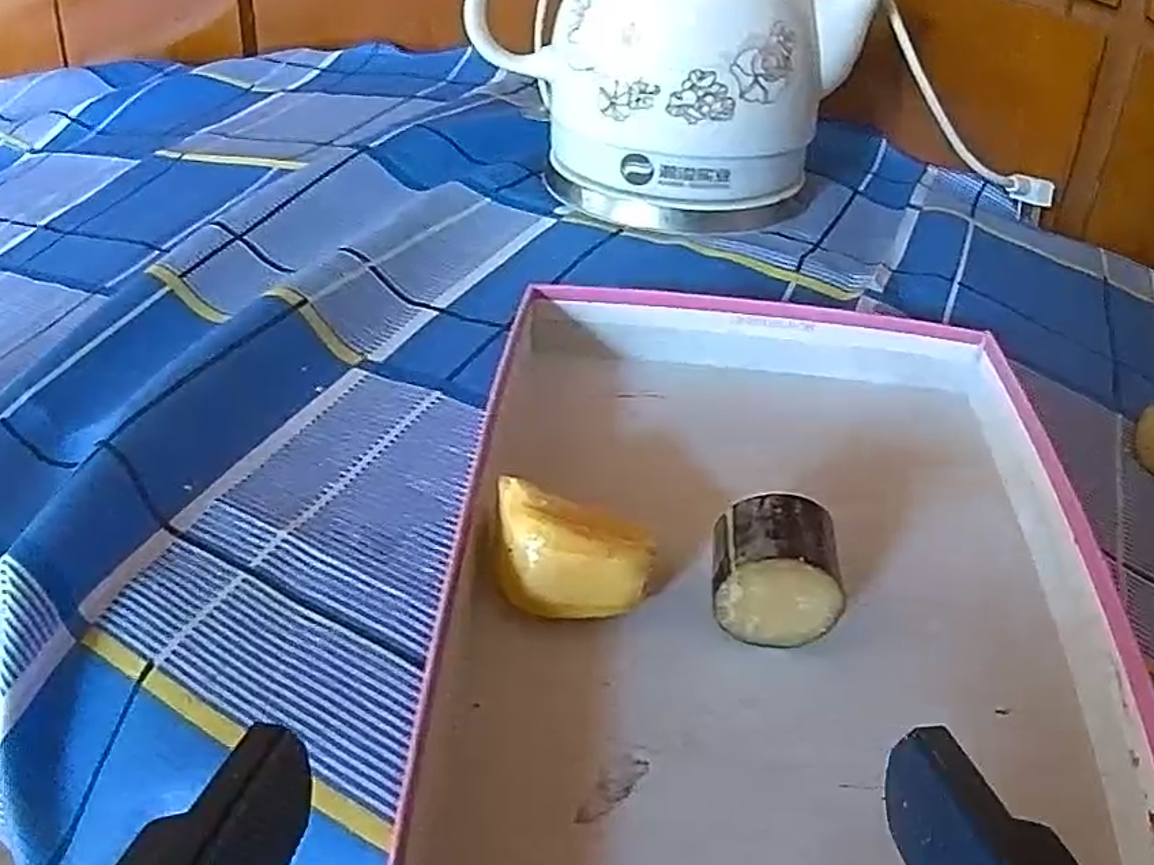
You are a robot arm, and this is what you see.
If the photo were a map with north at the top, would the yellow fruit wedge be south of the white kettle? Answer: yes
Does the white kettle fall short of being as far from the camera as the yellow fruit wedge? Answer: no
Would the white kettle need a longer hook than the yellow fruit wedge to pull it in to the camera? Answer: yes
